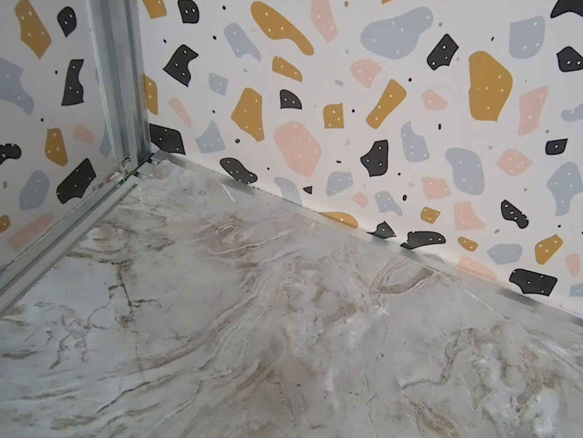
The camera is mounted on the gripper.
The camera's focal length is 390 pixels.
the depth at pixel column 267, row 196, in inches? 20.1 inches
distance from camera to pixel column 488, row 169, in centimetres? 41.4 centimetres
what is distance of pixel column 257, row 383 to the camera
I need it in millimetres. 314 millimetres
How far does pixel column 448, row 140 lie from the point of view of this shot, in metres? 0.411 metres
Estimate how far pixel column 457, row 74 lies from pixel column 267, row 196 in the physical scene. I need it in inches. 9.9 inches
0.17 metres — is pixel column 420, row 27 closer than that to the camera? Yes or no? No
